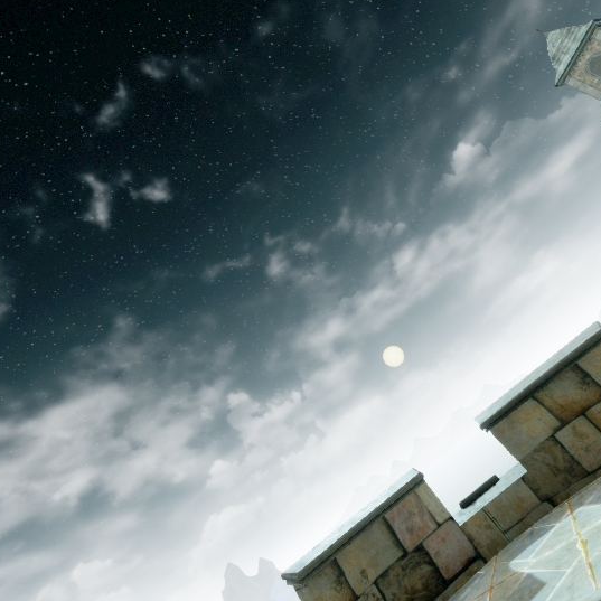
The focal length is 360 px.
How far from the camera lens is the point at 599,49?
35.3 m

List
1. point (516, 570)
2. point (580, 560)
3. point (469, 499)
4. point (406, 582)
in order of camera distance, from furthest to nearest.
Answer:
1. point (469, 499)
2. point (406, 582)
3. point (516, 570)
4. point (580, 560)

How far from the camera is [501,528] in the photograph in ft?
16.4

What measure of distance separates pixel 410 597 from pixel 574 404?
11.8ft

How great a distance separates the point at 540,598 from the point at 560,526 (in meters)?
1.40

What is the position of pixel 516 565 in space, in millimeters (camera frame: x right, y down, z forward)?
(2675, 3277, 4160)

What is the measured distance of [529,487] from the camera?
199 inches

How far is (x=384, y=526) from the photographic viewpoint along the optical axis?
5229mm

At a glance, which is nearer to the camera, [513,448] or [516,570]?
[516,570]

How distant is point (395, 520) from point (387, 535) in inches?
9.2

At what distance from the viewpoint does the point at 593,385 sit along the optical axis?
4.87 metres

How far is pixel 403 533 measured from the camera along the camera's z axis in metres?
5.16

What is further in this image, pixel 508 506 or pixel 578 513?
pixel 508 506

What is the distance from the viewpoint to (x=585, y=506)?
167 inches

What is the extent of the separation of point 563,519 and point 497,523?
968mm

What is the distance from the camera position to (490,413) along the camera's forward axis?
5.59 meters

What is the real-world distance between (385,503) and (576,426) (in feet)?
9.88

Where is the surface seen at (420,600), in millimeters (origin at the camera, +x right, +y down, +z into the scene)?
(1680, 4177, 4722)

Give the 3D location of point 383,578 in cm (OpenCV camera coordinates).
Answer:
(119, 395, 486)

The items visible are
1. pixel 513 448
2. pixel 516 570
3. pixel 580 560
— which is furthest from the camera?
pixel 513 448

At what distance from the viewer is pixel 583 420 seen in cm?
492

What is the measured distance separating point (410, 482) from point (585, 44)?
49.7m
